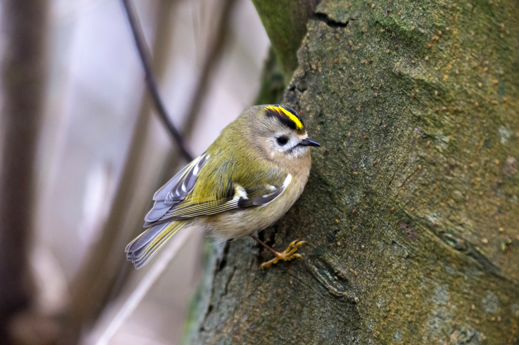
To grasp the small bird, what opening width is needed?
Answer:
around 0.049 m
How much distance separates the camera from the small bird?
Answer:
around 0.185 m
